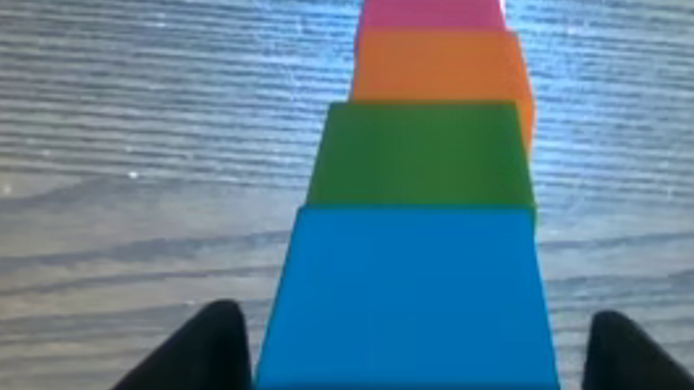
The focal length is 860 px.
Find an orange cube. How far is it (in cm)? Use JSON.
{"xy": [420, 64], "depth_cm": 12.2}
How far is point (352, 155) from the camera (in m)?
0.10
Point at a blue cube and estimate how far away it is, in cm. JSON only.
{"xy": [407, 365], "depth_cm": 7.5}
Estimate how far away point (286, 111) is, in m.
0.20
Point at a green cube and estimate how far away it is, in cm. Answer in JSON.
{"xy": [407, 155], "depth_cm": 10.1}
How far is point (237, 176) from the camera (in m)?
0.21
